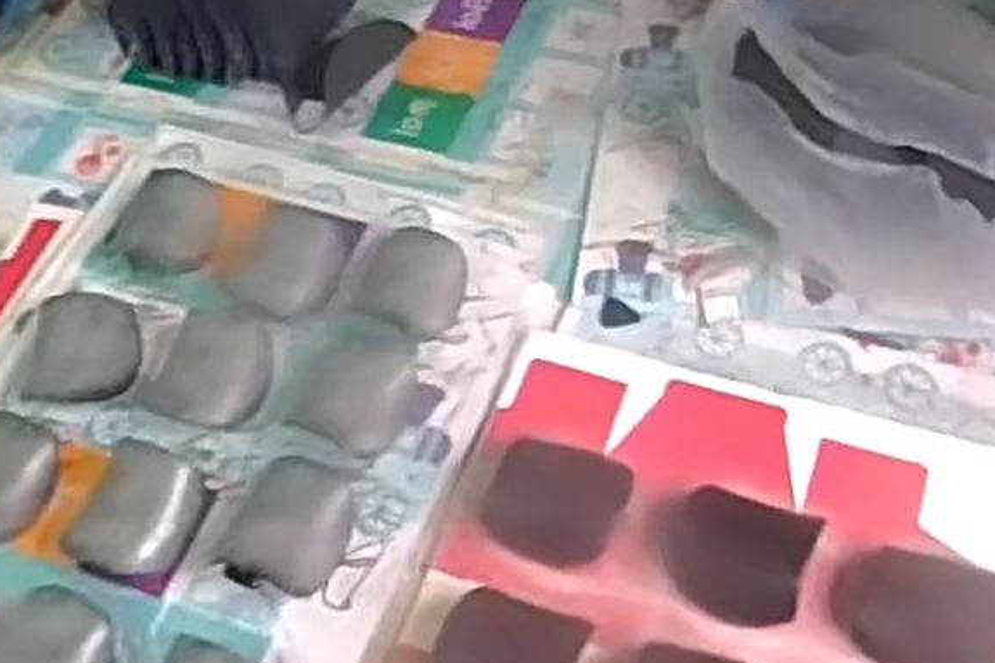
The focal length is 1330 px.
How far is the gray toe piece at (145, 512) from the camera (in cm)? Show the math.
Endpoints: (169, 452), (99, 576)
Real size: about 10.2 cm
Size in the image = sqrt((169 - 99)^2 + (576 - 452)^2) = 142 px
Depth = focal length * real size / size in the image = 1330 * 10.2 / 142 = 95.5 cm
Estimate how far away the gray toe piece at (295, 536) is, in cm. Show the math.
Endpoints: (313, 461), (250, 587)
Real size: about 9.8 cm
Size in the image = sqrt((313 - 250)^2 + (587 - 461)^2) = 141 px
Depth = focal length * real size / size in the image = 1330 * 9.8 / 141 = 92.4 cm
